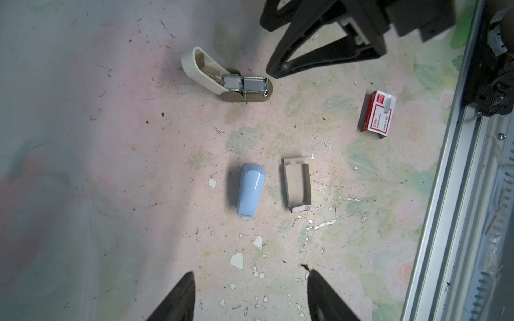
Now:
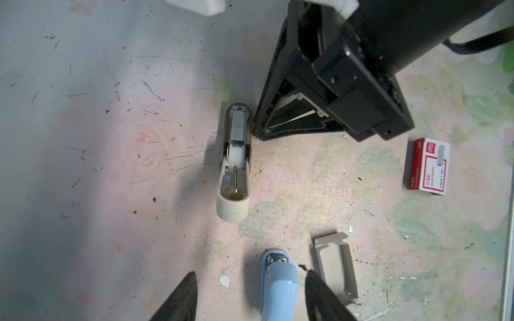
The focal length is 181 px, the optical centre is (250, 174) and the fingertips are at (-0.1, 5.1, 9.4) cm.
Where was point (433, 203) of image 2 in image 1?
[379, 145]
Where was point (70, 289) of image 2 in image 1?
[94, 173]
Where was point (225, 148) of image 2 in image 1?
[222, 78]
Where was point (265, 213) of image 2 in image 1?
[248, 136]
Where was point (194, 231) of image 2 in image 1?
[191, 143]
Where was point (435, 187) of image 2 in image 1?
[380, 129]
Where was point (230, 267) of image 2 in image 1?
[217, 173]
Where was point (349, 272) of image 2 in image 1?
[307, 188]
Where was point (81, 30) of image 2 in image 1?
out of view
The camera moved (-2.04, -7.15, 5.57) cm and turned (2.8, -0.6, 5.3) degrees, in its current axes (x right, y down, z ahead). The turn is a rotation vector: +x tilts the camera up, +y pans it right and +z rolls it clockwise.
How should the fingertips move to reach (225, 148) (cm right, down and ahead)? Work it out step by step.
In image 1: (222, 78)
Lens distortion: small, but non-square pixels can throw off triangulation
Estimated depth ~ 15.9 cm
Right of the camera = (x - centre x) * depth / focal length = (225 - 250) * 15.9 / 181 = -2.2 cm
Down from the camera = (y - centre y) * depth / focal length = (148 - 174) * 15.9 / 181 = -2.3 cm
From the fingertips = (right, down, depth) - fingertips = (-2.2, -2.3, 15.9) - (-0.1, 5.1, 9.4) = (-2.1, -7.4, 6.5) cm
Between the fingers? no
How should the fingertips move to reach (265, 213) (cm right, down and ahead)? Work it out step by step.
In image 1: (248, 136)
Lens distortion: small, but non-square pixels can throw off triangulation
Estimated depth ~ 18.3 cm
Right of the camera ~ 1.6 cm
Down from the camera ~ 3.6 cm
From the fingertips = (right, down, depth) - fingertips = (1.6, 3.6, 18.3) - (-0.1, 5.1, 9.4) = (1.7, -1.5, 8.9) cm
Between the fingers? no
